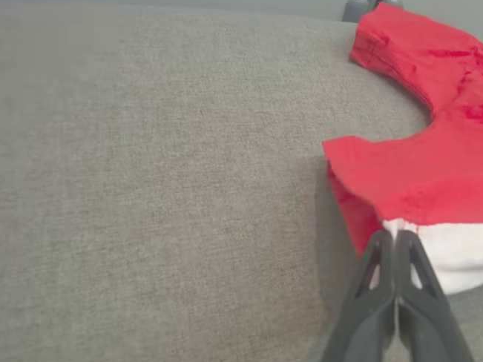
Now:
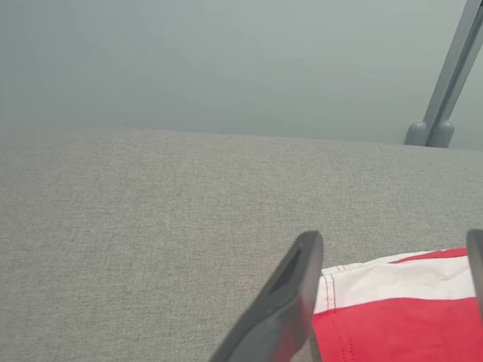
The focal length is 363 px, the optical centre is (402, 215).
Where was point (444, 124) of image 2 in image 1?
[390, 0]
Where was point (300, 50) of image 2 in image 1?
out of view
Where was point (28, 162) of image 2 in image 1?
out of view
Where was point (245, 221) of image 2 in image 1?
[87, 138]
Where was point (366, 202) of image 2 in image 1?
[286, 101]
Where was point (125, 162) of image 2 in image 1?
out of view
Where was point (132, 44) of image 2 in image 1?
out of view
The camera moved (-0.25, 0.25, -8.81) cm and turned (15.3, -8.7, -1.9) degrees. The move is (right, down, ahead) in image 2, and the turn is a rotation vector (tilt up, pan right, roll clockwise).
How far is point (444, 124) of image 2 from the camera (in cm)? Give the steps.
Same point in image 1: (390, 0)
Lens distortion: small
With the camera's turn undone = (390, 0) rotated by (-15.3, 8.7, 1.9) degrees = (449, 115)
Shift in y = 115 - 124 = -9 px, too small to triangulate
Depth ≈ 78.3 cm
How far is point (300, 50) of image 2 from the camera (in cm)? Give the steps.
Same point in image 1: out of view, so can't triangulate
Depth ≈ 58.0 cm
